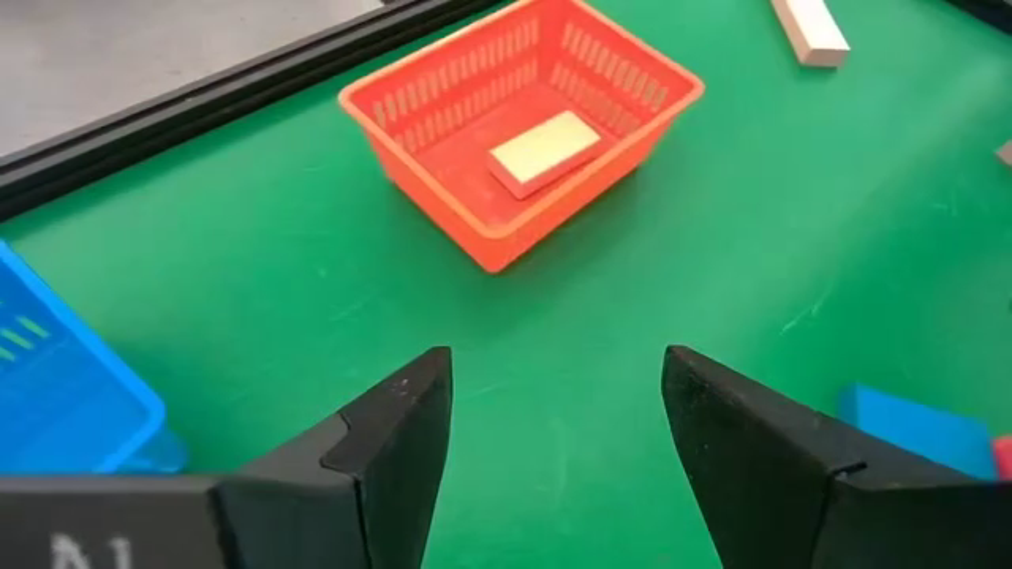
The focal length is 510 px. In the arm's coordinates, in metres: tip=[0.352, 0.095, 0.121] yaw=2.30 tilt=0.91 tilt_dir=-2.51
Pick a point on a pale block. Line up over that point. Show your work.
Pale block: pixel (543, 150)
Spot straight below the gripper: (501, 489)
Gap right in the image: about 0.019 m
Gap up in the image: about 0.173 m
Image right, in the arm's axes = (cos(yaw), sin(yaw)) = (cos(2.30), sin(2.30)) = (-0.666, 0.746)
Image up, in the arm's axes = (-sin(yaw), cos(yaw)) = (-0.746, -0.666)
Move = gap right * image right + gap up * image up = 0.019 * (-0.666, 0.746) + 0.173 * (-0.746, -0.666) = (-0.142, -0.101) m
Target = tip + move = (0.352, 0.095) + (-0.142, -0.101) = (0.210, -0.006) m
Distance to move = sqrt((-0.142)^2 + (-0.101)^2) = 0.174 m
Lined up already (within 0.02 m)? 0.174 >= 0.02, so no
